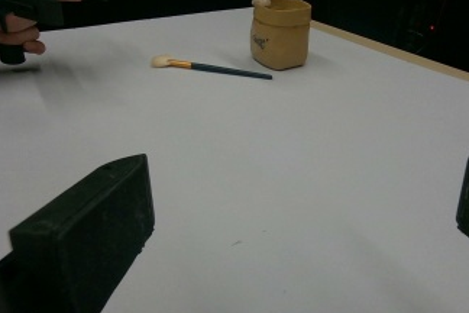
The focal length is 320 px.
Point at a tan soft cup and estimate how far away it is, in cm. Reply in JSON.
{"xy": [281, 21], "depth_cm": 37.8}
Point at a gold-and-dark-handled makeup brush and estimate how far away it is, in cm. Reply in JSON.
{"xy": [164, 61], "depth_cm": 41.2}
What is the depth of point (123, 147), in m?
0.267
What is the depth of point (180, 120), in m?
0.305
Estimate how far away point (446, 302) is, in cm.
16.6
